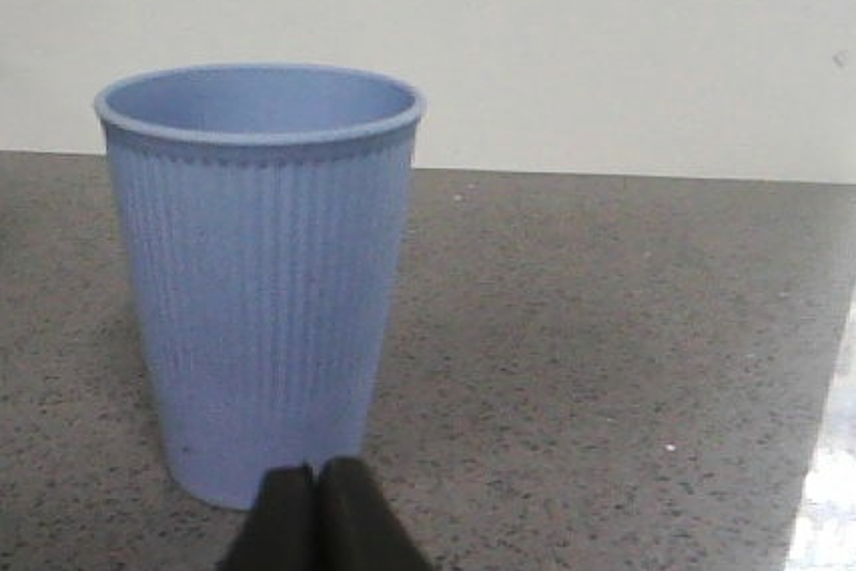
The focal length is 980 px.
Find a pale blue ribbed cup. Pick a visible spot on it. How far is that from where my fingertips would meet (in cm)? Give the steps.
Where the fingertips would meet: at (331, 536), depth ≈ 11.7 cm
Pale blue ribbed cup: at (261, 281), depth ≈ 22.8 cm
Ahead = object depth - fingertip depth = 22.8 - 11.7 = 11.1 cm
Right of the fingertips ≈ -1.6 cm
Down from the fingertips ≈ -2.9 cm
Straight-line distance = sqrt(ahead^2 + right^2 + down^2) = sqrt(11.1^2 + (-1.6)^2 + (-2.9)^2) = 11.6 cm
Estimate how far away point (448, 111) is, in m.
0.557
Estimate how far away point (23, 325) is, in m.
0.371
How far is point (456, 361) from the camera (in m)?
0.347
